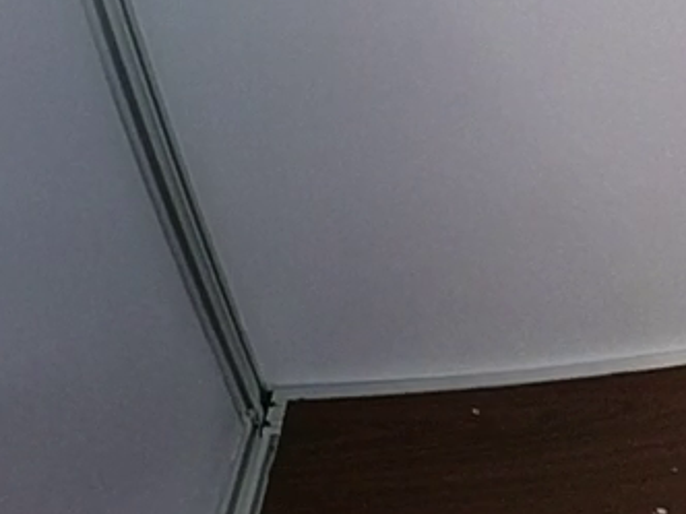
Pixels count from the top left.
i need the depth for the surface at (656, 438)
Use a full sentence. Seen from the camera, the surface at (656, 438) lies at a depth of 58.7 cm.
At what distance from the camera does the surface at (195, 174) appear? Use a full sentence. In camera coordinates, the surface at (195, 174) has a depth of 64.1 cm.
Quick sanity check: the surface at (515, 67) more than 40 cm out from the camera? yep
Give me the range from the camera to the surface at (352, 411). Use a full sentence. The camera's distance to the surface at (352, 411) comes out to 71.0 cm.
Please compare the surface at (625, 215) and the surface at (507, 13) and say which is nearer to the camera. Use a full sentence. For the surface at (625, 215) versus the surface at (507, 13), closer to the camera is the surface at (507, 13).
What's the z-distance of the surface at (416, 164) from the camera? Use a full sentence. The surface at (416, 164) lies at roughly 60.8 cm from the camera.
